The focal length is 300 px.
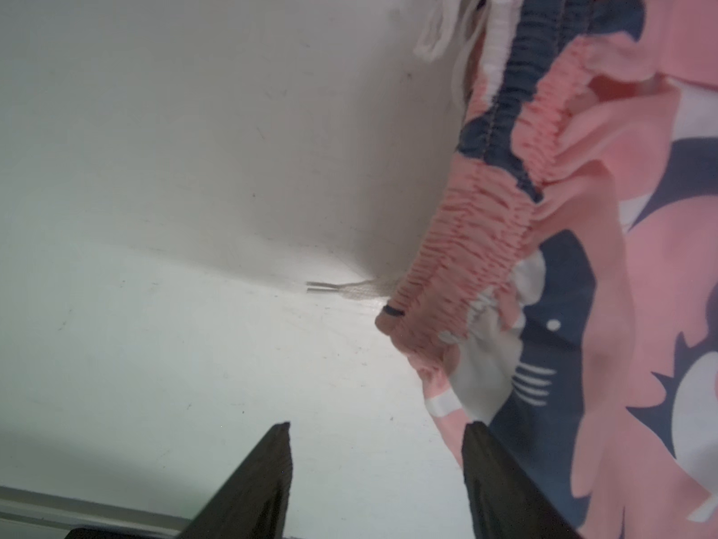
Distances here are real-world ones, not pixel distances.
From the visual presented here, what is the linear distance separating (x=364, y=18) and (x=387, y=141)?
0.120 feet

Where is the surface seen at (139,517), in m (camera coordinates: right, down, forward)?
(-0.139, 0.148, 0.205)

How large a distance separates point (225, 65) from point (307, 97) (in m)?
0.030

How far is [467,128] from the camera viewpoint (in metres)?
0.076

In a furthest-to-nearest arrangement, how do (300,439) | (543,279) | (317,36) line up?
(300,439) → (317,36) → (543,279)

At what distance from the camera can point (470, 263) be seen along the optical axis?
0.085m

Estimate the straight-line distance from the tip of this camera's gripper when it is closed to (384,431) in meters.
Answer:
0.074

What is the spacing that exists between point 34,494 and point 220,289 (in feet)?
0.652

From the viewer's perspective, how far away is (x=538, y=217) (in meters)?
0.077

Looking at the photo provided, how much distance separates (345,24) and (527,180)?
78mm

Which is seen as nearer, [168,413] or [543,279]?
[543,279]

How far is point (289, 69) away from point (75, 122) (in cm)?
8.6

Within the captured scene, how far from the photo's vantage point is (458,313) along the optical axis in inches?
3.61

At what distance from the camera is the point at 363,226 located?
12.4 cm

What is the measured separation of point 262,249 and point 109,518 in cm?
21.0

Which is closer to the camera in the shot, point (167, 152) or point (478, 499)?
point (478, 499)

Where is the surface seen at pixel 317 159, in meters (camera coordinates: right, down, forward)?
(-0.015, -0.040, 0.117)

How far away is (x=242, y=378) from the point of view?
0.516ft

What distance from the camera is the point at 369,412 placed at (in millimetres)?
158

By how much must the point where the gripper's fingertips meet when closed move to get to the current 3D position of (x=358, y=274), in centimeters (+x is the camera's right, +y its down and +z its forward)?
(-0.7, -4.7, 3.6)

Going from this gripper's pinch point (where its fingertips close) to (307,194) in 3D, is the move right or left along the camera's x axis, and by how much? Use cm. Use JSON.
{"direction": "left", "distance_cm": 2.8}

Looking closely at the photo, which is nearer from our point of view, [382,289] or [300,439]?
[382,289]

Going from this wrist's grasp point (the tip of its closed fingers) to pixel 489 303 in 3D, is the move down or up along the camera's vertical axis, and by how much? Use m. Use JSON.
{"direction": "up", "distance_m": 0.040}

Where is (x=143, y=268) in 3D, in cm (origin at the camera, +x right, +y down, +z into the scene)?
(-9.4, -0.1, 14.1)

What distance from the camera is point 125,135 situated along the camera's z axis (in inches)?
4.80

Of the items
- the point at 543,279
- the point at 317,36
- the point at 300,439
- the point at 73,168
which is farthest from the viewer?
the point at 300,439

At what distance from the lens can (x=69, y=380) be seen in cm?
16.9
